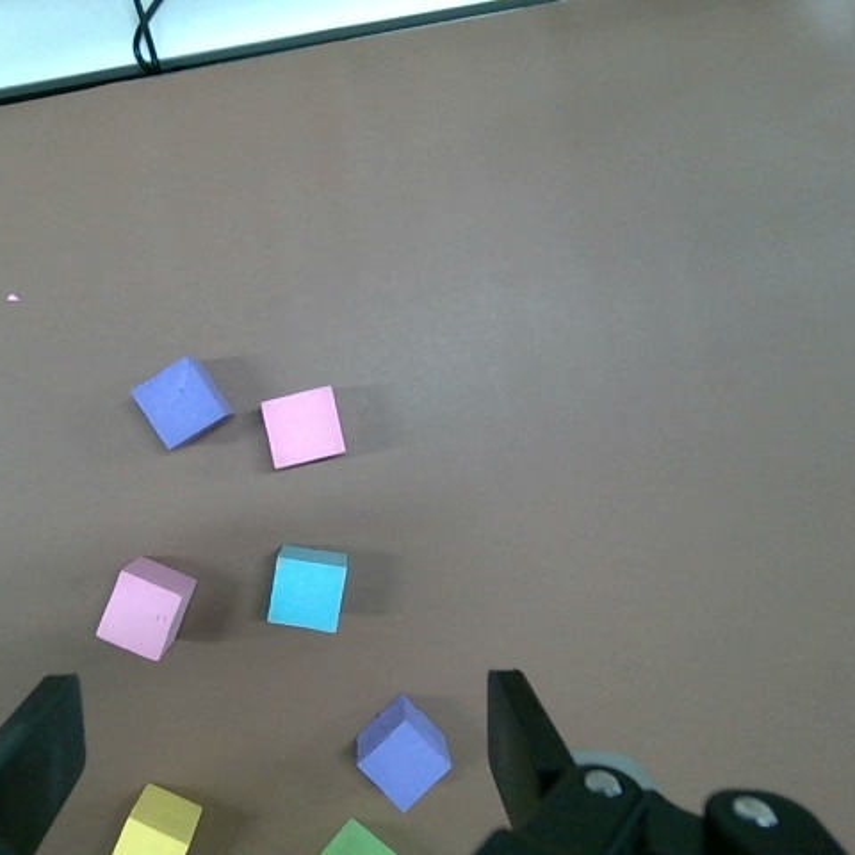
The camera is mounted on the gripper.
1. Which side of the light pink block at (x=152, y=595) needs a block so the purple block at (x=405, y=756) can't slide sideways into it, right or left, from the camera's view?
right
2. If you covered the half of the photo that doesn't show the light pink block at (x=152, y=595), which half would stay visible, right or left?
left
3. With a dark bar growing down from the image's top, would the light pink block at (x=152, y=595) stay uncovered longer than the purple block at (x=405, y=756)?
no
